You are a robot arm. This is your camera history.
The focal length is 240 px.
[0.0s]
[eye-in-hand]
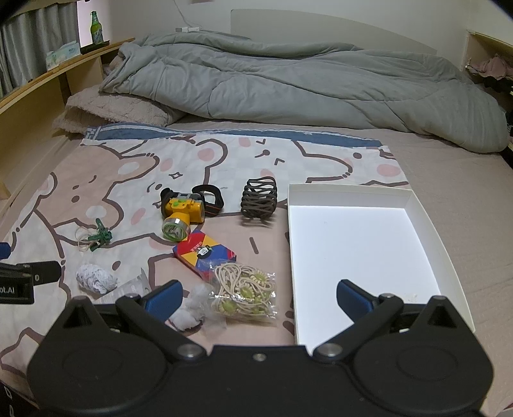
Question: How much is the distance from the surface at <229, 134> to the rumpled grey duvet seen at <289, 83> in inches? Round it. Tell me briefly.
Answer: approx 12 inches

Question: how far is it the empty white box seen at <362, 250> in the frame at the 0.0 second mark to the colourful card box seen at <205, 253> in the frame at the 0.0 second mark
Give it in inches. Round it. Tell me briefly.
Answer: About 10 inches apart.

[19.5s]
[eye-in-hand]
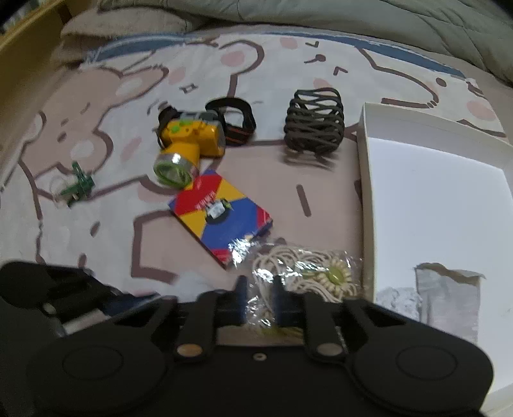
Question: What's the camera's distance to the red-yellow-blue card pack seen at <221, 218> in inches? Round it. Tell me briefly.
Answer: Estimated at 8 inches.

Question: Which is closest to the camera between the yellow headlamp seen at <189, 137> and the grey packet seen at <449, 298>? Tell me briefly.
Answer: Should be the grey packet.

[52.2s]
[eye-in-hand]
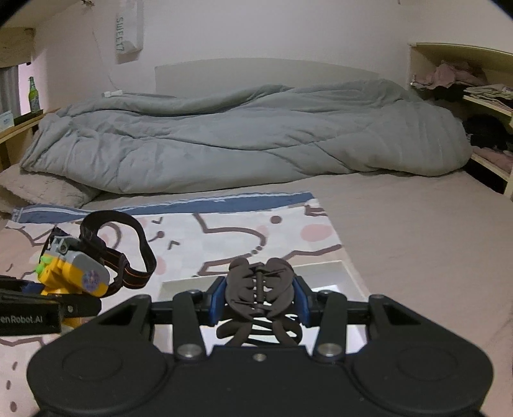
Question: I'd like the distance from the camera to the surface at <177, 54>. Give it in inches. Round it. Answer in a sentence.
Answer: It's roughly 35 inches from the lens.

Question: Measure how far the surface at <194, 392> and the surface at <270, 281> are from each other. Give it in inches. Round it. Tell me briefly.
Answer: approx 3 inches

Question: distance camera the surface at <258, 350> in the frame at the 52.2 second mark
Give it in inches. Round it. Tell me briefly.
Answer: Roughly 2 inches.

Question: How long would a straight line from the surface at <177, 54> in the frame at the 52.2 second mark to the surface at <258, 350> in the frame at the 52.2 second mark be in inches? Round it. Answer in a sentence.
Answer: I'd say 49 inches.

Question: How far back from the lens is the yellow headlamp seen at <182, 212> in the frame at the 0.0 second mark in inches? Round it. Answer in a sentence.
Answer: The yellow headlamp seen at <182, 212> in the frame at the 0.0 second mark sits about 16 inches away.

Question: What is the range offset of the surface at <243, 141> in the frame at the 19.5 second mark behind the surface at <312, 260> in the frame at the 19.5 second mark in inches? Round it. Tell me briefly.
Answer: Just about 3 inches.

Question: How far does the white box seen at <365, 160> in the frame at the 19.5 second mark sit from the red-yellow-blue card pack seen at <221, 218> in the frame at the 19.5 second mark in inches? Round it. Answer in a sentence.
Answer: I'd say 6 inches.

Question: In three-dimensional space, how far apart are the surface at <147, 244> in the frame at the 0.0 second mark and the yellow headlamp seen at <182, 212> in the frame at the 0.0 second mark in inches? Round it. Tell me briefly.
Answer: Best guess: 3 inches.

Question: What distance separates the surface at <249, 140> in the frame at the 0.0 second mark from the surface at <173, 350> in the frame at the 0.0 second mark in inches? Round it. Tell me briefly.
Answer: roughly 23 inches

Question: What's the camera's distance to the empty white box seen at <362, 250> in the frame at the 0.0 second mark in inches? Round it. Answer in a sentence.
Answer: The camera is 15 inches from the empty white box seen at <362, 250> in the frame at the 0.0 second mark.

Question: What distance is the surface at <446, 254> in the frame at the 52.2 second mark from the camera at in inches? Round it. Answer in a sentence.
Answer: The depth is 16 inches.

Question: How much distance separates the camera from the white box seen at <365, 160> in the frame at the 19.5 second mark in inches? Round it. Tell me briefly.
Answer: Around 8 inches.

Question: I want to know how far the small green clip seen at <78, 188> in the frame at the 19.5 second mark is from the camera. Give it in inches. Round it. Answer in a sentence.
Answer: It's roughly 10 inches from the lens.

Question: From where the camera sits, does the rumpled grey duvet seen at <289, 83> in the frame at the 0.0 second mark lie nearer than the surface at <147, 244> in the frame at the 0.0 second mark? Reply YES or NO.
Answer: NO.

